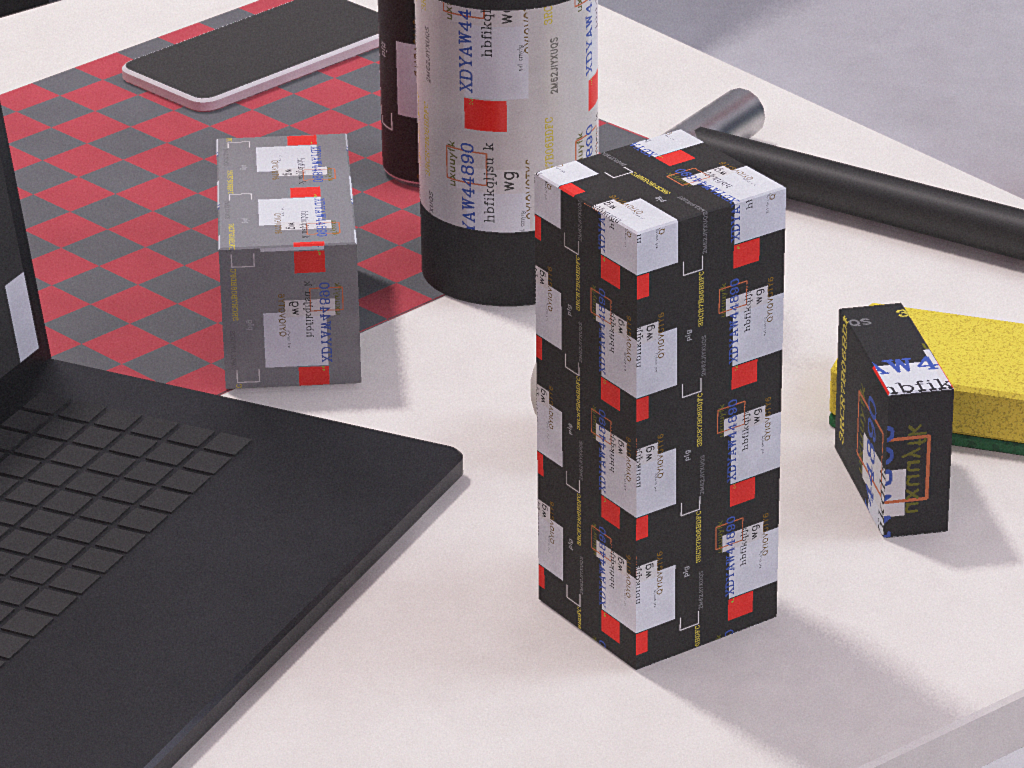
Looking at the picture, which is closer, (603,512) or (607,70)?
(603,512)

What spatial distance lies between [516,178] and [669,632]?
33.7cm

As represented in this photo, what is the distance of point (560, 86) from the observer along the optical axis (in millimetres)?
1890

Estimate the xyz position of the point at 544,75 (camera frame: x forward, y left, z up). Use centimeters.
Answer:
(188.2, -1.5, 14.6)

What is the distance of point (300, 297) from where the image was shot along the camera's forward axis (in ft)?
6.043

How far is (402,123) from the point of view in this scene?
2.041m

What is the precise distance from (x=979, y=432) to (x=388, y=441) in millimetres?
267

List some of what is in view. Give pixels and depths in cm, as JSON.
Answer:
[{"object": "phone", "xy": [256, 53], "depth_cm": 219.7}, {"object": "box", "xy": [659, 394], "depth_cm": 158.5}]

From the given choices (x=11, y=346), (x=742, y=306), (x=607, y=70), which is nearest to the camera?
(x=742, y=306)

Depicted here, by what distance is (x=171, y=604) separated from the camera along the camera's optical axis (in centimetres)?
166.5

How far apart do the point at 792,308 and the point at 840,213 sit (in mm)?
112

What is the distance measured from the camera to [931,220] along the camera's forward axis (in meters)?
1.982

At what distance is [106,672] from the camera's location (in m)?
1.618

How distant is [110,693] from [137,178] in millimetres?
524

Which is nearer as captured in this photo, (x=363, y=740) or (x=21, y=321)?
(x=363, y=740)

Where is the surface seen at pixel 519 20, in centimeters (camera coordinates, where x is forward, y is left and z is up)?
(186.6, -0.4, 17.1)

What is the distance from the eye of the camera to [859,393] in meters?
1.750

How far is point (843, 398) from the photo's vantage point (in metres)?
1.780
